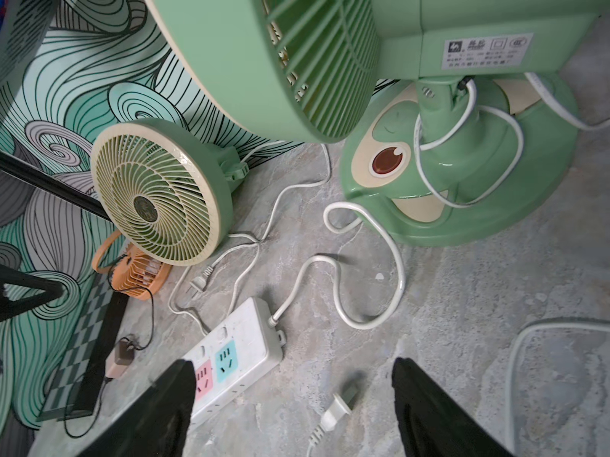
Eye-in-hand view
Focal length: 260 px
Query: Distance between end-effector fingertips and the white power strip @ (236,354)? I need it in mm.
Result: Distance is 237 mm.
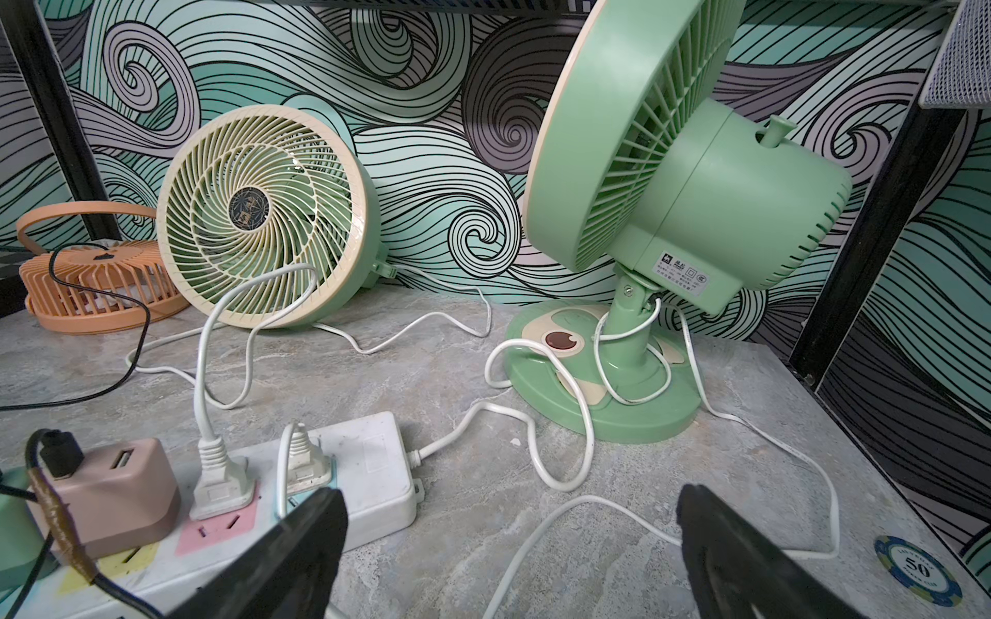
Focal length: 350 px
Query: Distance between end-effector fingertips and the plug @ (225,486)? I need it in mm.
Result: Distance is 207 mm.
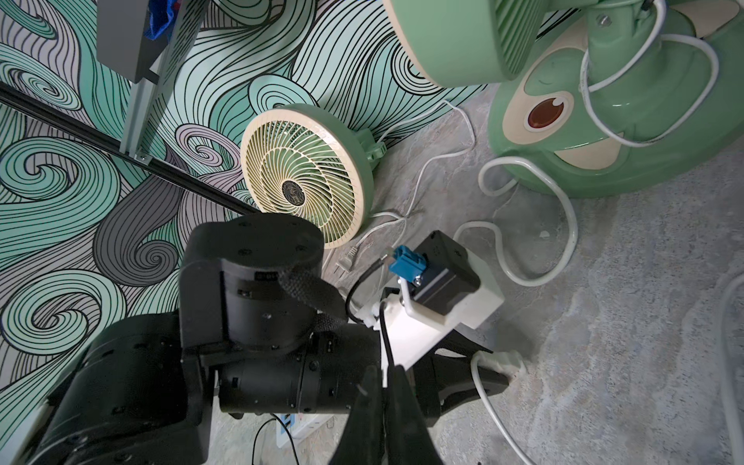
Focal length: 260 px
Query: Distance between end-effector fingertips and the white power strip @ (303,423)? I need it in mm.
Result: Distance is 344 mm.
